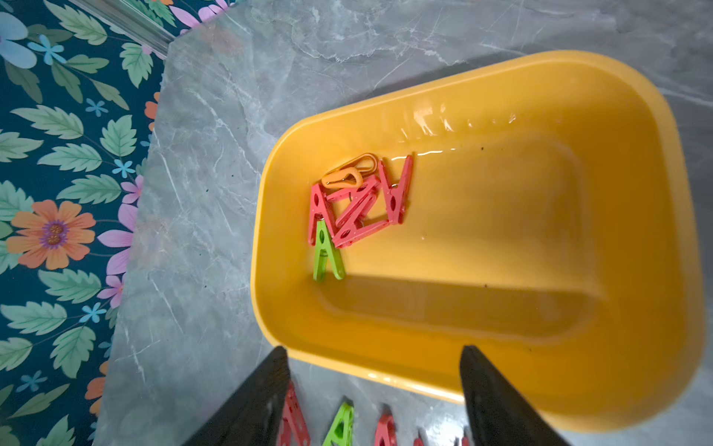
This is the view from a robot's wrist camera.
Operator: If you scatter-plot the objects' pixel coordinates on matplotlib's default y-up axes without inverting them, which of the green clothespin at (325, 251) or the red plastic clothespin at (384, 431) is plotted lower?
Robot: The green clothespin.
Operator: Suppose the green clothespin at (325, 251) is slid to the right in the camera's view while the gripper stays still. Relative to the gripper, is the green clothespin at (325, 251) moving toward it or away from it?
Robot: Toward it.
